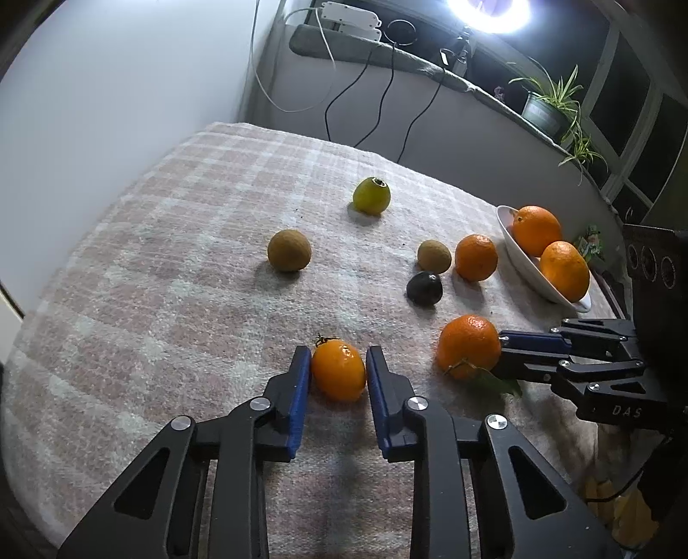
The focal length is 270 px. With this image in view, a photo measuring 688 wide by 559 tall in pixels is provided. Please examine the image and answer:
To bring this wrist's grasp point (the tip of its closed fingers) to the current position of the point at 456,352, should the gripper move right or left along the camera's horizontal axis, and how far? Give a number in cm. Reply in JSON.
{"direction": "right", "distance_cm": 6.2}

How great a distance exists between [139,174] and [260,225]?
17.0 centimetres

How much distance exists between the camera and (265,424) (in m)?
0.07

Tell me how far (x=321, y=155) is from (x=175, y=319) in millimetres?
256

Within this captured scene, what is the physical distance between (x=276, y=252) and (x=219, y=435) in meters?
0.10

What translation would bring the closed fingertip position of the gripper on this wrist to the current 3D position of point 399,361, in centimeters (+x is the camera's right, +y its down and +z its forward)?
(3.3, 0.7, 0.9)

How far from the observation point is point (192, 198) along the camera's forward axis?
17.9cm

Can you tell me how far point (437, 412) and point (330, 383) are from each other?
0.05 m

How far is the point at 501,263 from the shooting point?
25.6 cm

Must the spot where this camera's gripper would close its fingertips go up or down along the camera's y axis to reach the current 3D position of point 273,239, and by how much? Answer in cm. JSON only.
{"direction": "up", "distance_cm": 6.2}

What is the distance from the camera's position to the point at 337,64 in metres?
0.42

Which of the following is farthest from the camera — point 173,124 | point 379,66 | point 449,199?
point 379,66

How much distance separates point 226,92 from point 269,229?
366mm

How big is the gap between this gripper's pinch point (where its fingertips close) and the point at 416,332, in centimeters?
5.4

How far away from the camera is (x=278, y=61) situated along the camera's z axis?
1.384ft

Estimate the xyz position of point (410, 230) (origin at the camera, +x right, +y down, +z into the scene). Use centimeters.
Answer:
(6.6, -5.2, 23.5)

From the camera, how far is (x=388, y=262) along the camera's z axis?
19.7 cm

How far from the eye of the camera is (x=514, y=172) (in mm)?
587

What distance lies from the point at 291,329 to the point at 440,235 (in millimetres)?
185

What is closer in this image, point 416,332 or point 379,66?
point 416,332

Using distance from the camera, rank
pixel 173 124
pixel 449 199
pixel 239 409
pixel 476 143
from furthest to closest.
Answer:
pixel 476 143, pixel 449 199, pixel 173 124, pixel 239 409

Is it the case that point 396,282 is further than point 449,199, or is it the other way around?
point 449,199

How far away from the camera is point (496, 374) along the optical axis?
13.5cm

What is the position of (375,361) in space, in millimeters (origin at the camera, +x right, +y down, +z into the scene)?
(15, 32, 109)

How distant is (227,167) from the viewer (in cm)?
22.2

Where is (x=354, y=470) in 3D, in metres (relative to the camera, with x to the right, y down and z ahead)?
(0.007, 0.080, 0.095)

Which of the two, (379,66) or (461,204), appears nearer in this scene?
(461,204)
